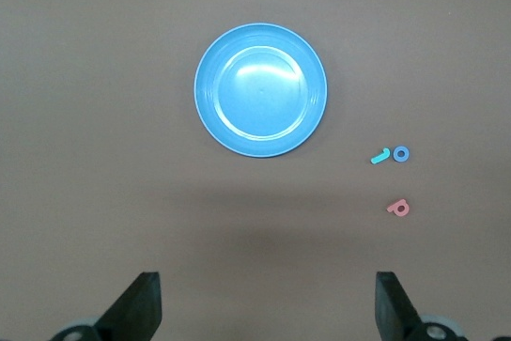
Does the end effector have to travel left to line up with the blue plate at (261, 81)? yes
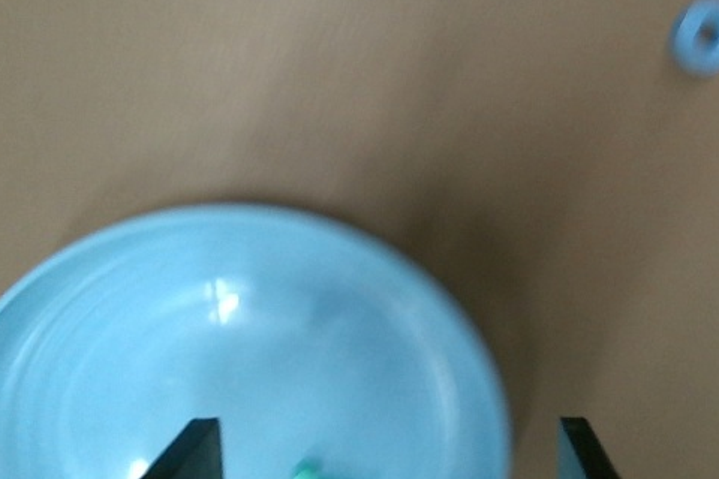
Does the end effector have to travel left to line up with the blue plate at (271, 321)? yes
